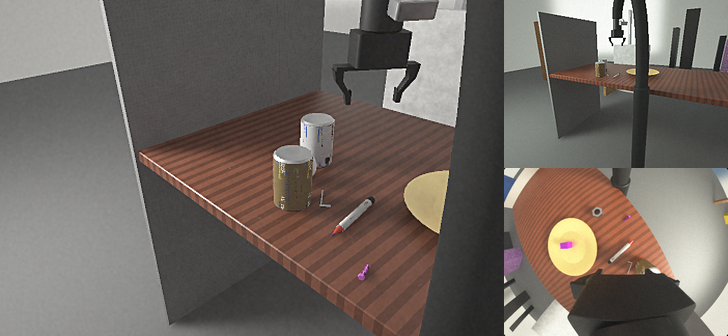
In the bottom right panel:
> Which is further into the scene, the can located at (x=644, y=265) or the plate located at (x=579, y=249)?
Measured from the camera, the farther of the can located at (x=644, y=265) and the plate located at (x=579, y=249) is the plate.
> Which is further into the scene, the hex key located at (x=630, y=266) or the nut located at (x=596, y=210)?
Measured from the camera, the farther of the hex key located at (x=630, y=266) and the nut located at (x=596, y=210) is the hex key.
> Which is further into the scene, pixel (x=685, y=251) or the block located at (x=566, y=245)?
Measured from the camera, the farther of pixel (x=685, y=251) and the block located at (x=566, y=245) is pixel (x=685, y=251).
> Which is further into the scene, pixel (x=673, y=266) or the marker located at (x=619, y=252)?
Measured from the camera, the farther of pixel (x=673, y=266) and the marker located at (x=619, y=252) is pixel (x=673, y=266).
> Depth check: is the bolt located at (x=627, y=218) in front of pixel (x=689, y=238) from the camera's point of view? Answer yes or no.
yes
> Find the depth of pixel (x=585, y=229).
From the viewpoint of this photo, pixel (x=585, y=229) is 327 mm away.
